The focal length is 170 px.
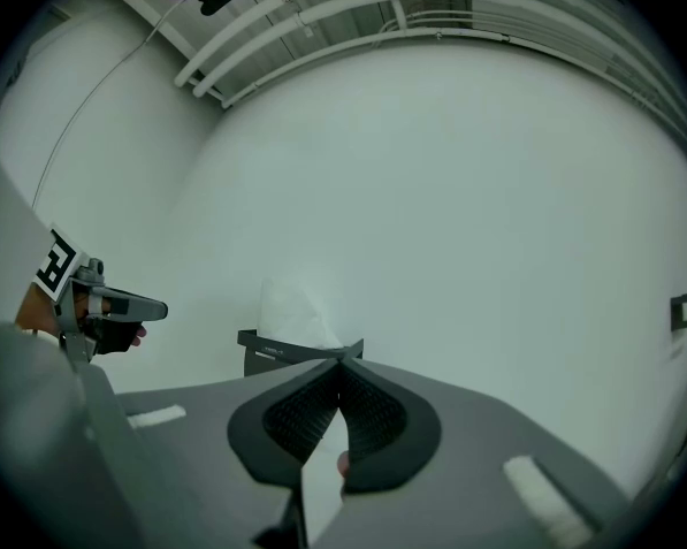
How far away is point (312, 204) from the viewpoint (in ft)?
1.25

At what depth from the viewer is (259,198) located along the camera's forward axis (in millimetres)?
452

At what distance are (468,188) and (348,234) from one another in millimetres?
260

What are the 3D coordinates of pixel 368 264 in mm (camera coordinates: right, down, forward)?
(46, -19, 311)

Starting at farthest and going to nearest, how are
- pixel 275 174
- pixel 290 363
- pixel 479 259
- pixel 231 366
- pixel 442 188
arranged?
pixel 275 174
pixel 231 366
pixel 442 188
pixel 479 259
pixel 290 363

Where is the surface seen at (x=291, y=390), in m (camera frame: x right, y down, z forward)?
(-0.022, 0.050, 0.065)

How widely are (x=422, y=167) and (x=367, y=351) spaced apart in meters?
0.38

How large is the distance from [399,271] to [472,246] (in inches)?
5.38

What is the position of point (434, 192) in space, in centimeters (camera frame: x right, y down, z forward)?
(17.7, -15.9, 29.8)

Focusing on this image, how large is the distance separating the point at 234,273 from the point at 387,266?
0.39m

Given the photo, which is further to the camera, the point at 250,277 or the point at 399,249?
the point at 250,277

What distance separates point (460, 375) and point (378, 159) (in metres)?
0.46

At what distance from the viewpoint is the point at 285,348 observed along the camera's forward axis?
0.22 m

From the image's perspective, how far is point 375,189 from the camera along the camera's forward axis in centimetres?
33.8

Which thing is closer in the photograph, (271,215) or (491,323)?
(491,323)

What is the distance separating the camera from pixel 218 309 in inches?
16.41

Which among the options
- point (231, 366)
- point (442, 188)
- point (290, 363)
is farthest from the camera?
point (231, 366)

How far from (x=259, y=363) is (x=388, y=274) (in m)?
0.25

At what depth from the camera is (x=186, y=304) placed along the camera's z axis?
482 mm

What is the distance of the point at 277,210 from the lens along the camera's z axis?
413 mm

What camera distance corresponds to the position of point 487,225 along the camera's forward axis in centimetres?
25.6

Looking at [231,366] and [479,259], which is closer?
[479,259]

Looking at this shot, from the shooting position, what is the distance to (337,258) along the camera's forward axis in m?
0.33
